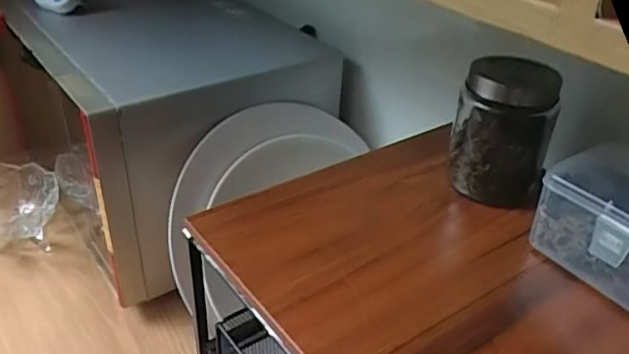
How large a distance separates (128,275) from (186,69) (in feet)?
0.83

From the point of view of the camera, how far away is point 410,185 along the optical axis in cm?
48.1

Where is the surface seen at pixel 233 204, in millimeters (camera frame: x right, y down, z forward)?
(-63, 22, 439)

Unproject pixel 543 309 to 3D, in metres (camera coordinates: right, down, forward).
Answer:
(0.147, 0.085, 0.366)

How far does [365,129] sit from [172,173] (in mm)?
298

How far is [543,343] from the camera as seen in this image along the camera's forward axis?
1.120 ft

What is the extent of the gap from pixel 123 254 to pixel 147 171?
0.14m

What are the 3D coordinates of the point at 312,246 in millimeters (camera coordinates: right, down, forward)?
(-1, 49, 403)

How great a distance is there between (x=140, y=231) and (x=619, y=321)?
0.49 m

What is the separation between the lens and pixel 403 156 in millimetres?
518

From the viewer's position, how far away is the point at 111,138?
547mm

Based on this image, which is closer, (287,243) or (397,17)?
(287,243)

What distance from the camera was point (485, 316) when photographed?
356 mm

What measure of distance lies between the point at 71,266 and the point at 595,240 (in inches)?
24.42

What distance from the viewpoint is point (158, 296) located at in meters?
0.68

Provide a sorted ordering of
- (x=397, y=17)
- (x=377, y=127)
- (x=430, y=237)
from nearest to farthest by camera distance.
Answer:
(x=430, y=237)
(x=397, y=17)
(x=377, y=127)

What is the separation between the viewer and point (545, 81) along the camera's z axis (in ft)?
1.36

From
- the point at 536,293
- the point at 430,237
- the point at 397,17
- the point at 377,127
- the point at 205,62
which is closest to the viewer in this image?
the point at 536,293

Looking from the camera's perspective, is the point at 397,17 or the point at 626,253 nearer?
the point at 626,253

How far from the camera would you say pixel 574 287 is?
1.258 feet

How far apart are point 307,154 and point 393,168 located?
184mm

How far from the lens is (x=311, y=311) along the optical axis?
0.35 m
